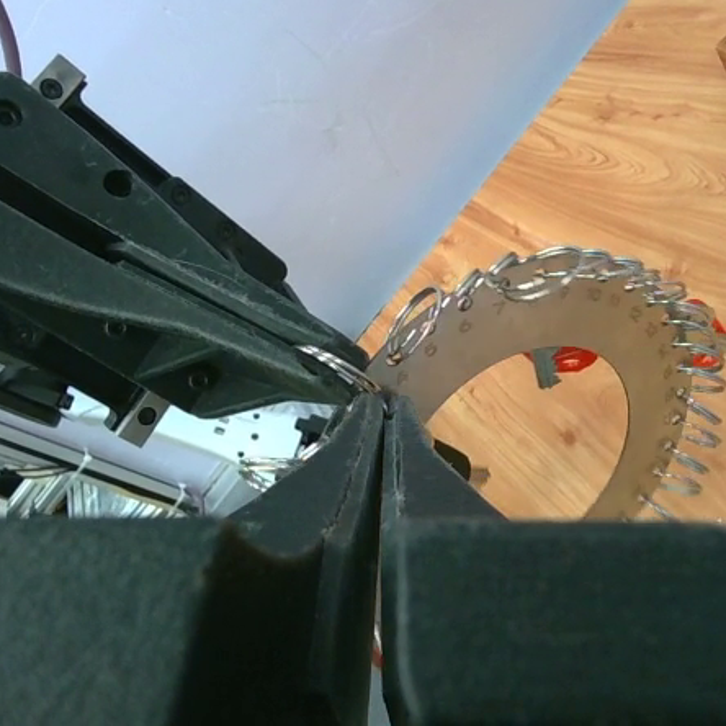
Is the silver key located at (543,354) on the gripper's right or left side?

Pretty sure it's right.

